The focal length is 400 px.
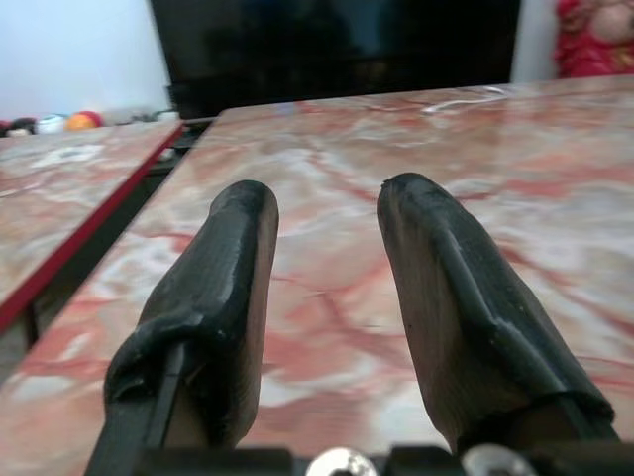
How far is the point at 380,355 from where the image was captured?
231 millimetres

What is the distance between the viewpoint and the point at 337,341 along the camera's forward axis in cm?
24.4

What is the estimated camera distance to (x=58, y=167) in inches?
26.12

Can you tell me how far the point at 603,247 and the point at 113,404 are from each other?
0.348 m

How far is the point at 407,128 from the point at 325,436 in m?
0.527

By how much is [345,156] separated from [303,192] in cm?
12.4

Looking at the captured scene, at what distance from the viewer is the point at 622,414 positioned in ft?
0.611

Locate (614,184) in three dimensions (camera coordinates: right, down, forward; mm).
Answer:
(298, -48, 392)

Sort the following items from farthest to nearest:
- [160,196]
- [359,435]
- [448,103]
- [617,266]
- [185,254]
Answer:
[448,103] → [160,196] → [617,266] → [359,435] → [185,254]

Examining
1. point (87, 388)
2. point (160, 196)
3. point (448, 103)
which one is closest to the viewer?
point (87, 388)

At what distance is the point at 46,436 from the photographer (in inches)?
8.13

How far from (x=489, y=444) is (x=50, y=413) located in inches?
9.35

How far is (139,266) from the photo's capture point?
33.7cm

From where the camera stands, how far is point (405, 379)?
21.5 centimetres

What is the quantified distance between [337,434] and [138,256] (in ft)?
0.795

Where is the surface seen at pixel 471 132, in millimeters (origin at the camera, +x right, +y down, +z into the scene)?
(228, -147, 577)

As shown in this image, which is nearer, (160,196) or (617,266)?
(617,266)

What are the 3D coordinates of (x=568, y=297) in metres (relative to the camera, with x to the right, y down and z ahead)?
(0.166, 0.041, 0.258)

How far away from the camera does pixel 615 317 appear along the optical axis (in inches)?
9.39

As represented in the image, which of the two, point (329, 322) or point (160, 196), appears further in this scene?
point (160, 196)

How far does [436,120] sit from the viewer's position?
2.150 feet

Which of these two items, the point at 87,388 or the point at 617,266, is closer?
the point at 87,388

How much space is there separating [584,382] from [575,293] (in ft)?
0.782
